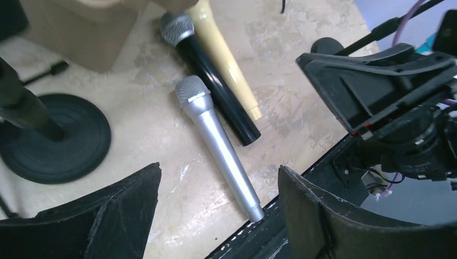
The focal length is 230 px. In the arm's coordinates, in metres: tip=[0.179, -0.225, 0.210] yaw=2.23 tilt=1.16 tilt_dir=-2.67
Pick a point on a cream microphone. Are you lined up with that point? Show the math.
Cream microphone: pixel (199, 12)
Where the gripper would land, going straight down: (168, 184)
Error right in the picture ~ 0.016 m
Error up in the picture ~ 0.256 m
Picture right, in the arm's axes = (cos(yaw), sin(yaw)) = (cos(2.23), sin(2.23)) = (-0.612, 0.790)
Picture up, in the arm's axes = (-sin(yaw), cos(yaw)) = (-0.790, -0.612)
Move = error right * picture right + error up * picture up = 0.016 * (-0.612, 0.790) + 0.256 * (-0.790, -0.612) = (-0.212, -0.144) m
Target = tip + move = (0.179, -0.225) + (-0.212, -0.144) = (-0.033, -0.369) m
Distance to move = sqrt((-0.212)**2 + (-0.144)**2) = 0.256 m
Lined up (within 0.02 m)? 0.256 >= 0.02, so no
